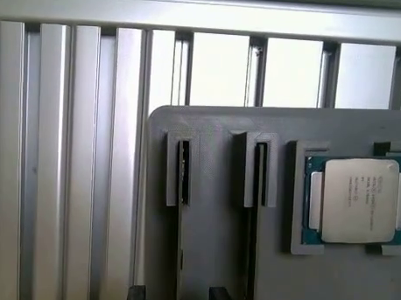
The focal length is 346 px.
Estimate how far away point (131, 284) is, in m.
0.194
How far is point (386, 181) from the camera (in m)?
0.168
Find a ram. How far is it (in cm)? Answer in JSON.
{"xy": [178, 263], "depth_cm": 18.0}
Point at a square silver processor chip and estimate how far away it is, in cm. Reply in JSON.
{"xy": [354, 199], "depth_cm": 16.8}
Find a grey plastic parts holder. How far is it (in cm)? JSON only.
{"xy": [213, 129], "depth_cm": 17.8}
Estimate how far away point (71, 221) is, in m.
0.192
